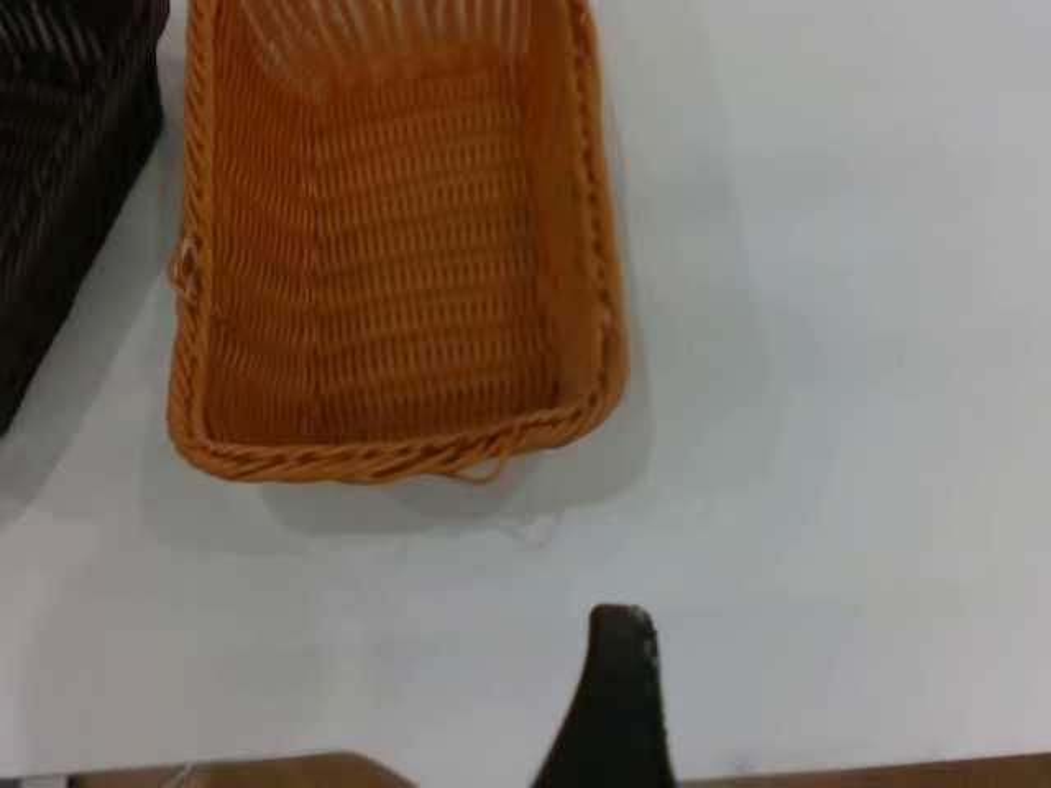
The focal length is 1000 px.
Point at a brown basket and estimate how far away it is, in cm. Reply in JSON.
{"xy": [396, 278], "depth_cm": 52.6}
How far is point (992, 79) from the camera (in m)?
0.52
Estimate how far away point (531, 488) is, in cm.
47.8
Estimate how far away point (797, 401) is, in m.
0.47
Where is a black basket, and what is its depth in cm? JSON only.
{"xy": [78, 58], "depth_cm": 59.9}
